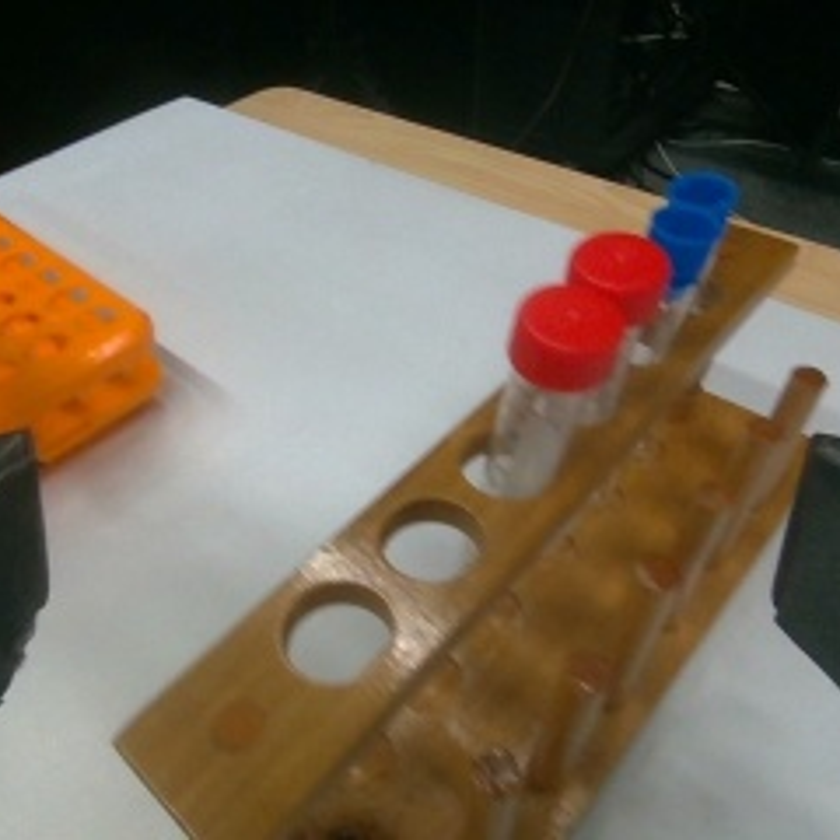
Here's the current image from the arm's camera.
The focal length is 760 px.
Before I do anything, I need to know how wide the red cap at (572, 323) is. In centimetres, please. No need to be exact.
2

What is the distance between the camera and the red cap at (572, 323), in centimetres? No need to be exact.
14

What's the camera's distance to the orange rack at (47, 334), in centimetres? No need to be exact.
30

